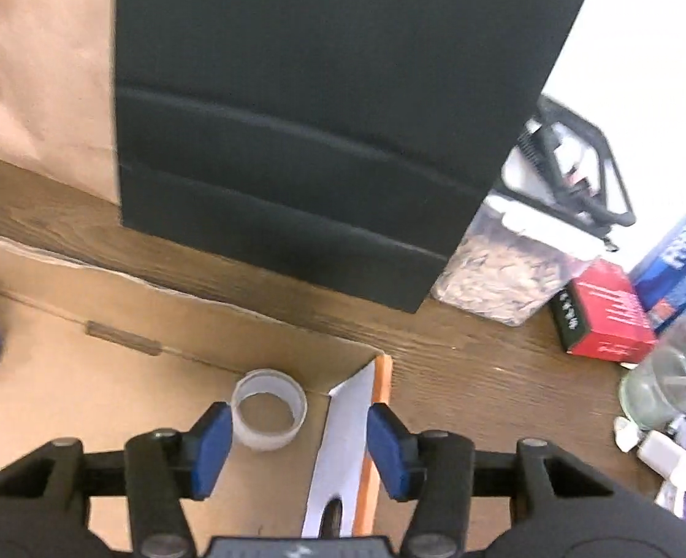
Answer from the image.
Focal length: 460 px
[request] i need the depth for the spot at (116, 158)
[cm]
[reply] 30.2 centimetres
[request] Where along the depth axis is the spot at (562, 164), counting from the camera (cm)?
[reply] 27.4 centimetres
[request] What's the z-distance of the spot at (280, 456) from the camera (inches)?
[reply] 10.4 inches
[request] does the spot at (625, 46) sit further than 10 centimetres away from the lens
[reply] yes
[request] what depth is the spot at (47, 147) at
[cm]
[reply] 33.1 centimetres
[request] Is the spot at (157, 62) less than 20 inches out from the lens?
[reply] yes
